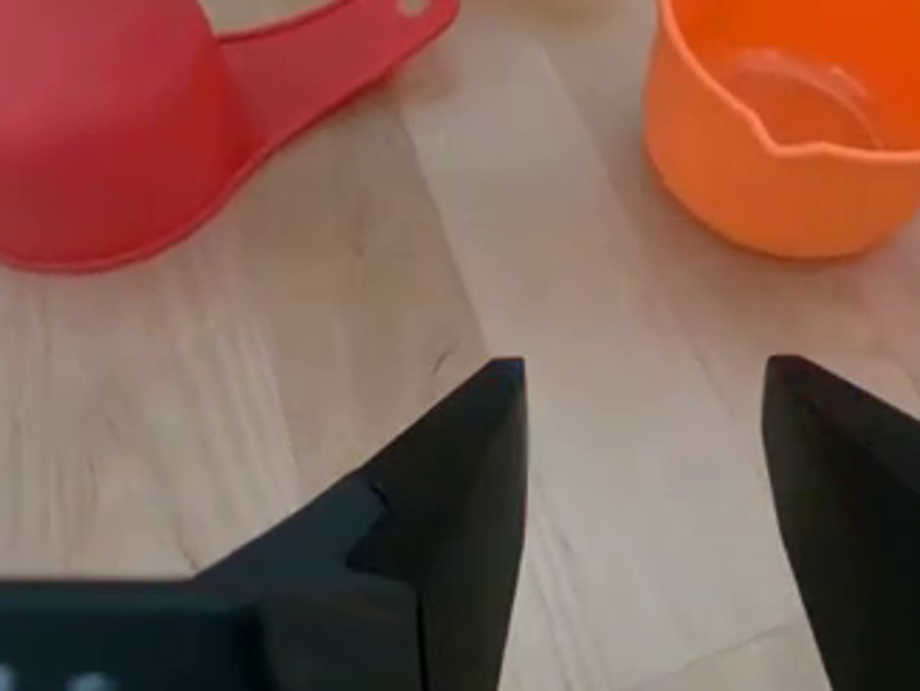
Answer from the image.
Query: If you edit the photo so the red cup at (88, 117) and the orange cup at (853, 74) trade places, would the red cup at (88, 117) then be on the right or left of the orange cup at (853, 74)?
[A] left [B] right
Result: B
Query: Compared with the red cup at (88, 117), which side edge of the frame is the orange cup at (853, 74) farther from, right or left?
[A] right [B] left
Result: B
